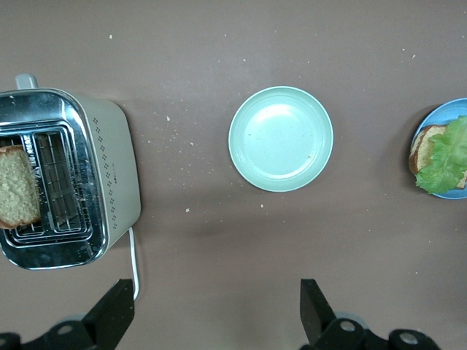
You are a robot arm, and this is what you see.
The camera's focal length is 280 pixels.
Please state the horizontal and vertical adjustment that aligns the gripper's axis with the bread slice seen at x=20, y=207. Answer in centimeters.
left 27.5 cm, then up 0.5 cm

how far forward must the claw go to be level with the blue plate seen at x=281, y=136
Answer in centimeters.
~39.7 cm

Given the gripper's current pointing direction, how far ahead of the fingertips is the toaster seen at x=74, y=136? Answer in centimeters.
~20.9 cm

Project the fingertip-to-bread slice seen at x=20, y=207 vector onto the approach axis: how long is it? Answer in centimeters.
~20.7 cm

